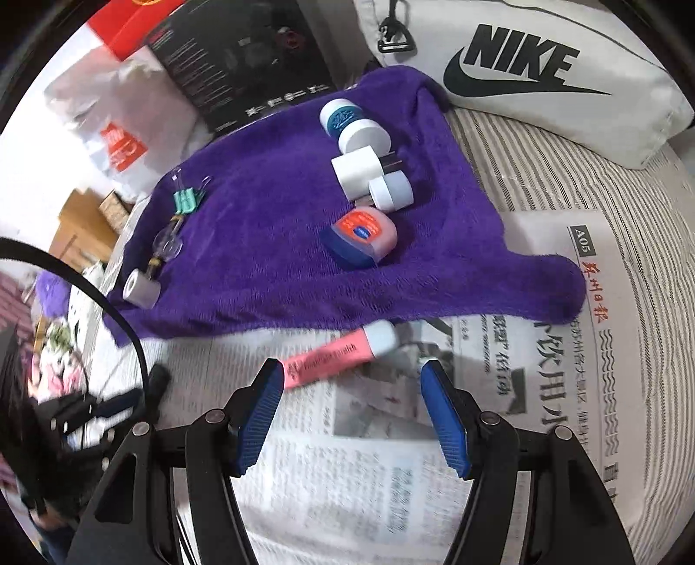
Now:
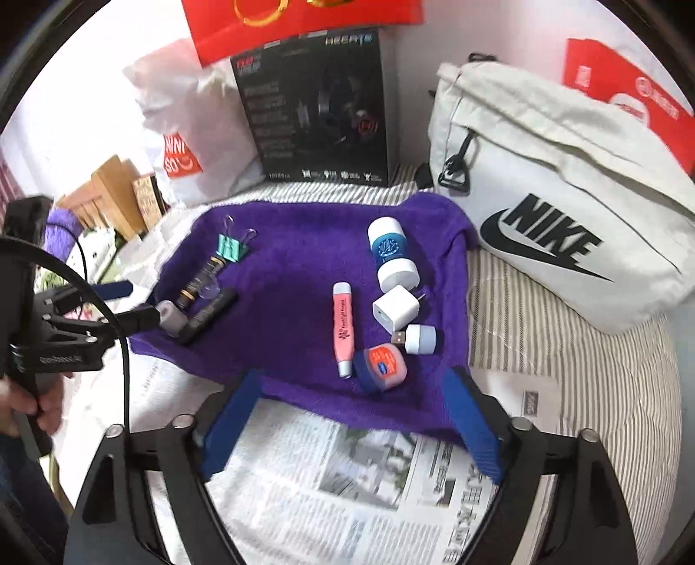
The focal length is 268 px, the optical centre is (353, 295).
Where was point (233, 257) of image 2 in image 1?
[192, 206]
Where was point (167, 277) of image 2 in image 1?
[130, 253]
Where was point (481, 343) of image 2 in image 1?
[492, 188]
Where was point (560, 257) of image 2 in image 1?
[543, 80]
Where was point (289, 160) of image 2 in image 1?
[230, 104]
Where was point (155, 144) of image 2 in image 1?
[98, 148]
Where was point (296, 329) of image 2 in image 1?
[264, 240]
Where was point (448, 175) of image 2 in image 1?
[387, 41]
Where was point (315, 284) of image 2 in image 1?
[278, 190]
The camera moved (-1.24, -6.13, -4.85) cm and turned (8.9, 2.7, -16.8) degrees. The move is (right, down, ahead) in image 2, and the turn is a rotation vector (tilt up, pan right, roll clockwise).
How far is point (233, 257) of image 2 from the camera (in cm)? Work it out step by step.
In image 1: (192, 206)
Lens distortion: too large to triangulate
Estimated depth ~ 29.9 cm
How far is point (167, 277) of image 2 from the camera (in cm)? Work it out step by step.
In image 1: (130, 253)
Lens distortion: too large to triangulate
Estimated depth ~ 26.8 cm
